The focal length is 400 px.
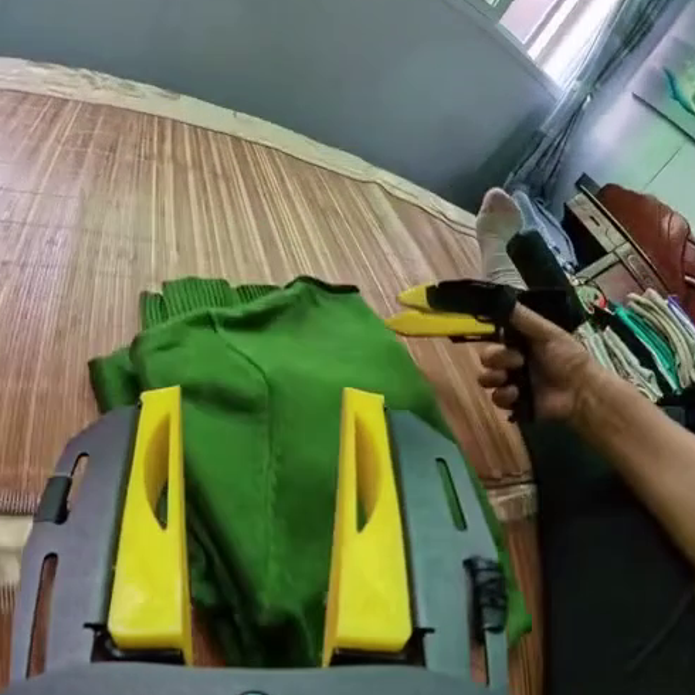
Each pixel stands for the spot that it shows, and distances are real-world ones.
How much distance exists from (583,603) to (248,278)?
0.538 meters

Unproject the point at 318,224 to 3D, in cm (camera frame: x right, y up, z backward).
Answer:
(-4.1, 19.5, -62.7)

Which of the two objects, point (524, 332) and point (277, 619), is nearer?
point (277, 619)

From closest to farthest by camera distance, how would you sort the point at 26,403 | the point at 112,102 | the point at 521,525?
the point at 26,403 → the point at 521,525 → the point at 112,102

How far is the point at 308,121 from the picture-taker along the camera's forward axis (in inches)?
58.56

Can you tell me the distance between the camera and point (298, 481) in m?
0.252

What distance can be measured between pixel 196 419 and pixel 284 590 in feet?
0.396

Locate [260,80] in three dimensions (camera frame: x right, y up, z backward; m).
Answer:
(-0.264, 0.997, -1.293)

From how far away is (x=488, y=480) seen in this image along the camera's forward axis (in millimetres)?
465

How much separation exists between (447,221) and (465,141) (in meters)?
1.097

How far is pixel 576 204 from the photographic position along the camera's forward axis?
6.065 feet

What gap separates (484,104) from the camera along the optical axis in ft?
5.696

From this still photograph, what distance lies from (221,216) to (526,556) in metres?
0.569

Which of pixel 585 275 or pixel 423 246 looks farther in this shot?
pixel 585 275

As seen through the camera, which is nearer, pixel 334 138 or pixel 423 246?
pixel 423 246

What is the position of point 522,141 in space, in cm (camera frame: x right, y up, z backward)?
(98.4, 110.7, -196.9)

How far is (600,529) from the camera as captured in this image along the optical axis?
1.340ft

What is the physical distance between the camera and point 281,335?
1.178 ft

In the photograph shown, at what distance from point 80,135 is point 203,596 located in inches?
24.05

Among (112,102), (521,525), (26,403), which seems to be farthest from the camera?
(112,102)

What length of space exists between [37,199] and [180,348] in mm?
279

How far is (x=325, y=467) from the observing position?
27.2cm

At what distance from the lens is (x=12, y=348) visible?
0.750 feet
